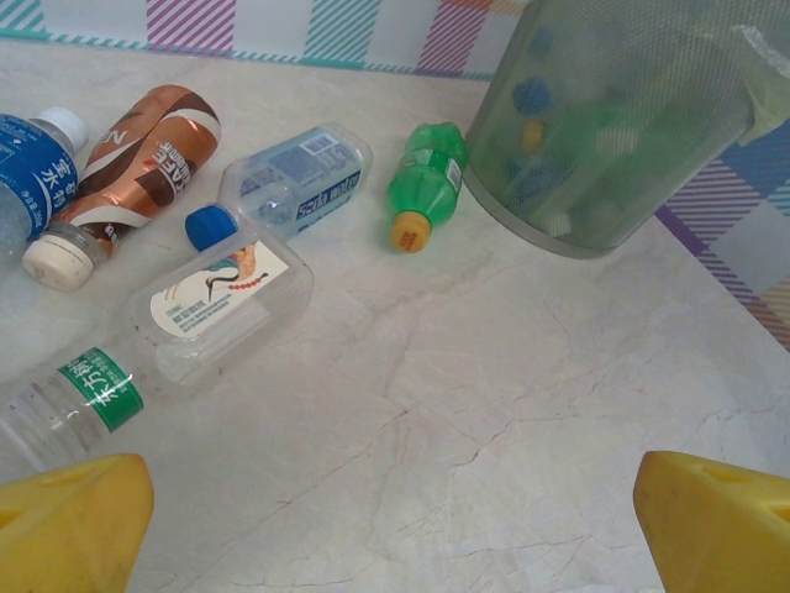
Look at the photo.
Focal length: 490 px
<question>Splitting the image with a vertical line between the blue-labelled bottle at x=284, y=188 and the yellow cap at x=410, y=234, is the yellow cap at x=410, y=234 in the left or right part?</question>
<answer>right</answer>
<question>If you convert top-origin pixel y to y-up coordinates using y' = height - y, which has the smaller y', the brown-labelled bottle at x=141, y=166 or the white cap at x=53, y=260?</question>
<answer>the white cap</answer>
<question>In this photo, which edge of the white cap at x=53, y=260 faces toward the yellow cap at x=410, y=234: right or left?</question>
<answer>right</answer>
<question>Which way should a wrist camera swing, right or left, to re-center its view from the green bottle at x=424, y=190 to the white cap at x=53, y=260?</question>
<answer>left</answer>
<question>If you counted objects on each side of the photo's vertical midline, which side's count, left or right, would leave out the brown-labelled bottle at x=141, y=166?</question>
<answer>right</answer>
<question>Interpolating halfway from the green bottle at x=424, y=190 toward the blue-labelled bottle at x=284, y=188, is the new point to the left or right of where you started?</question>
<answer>left</answer>
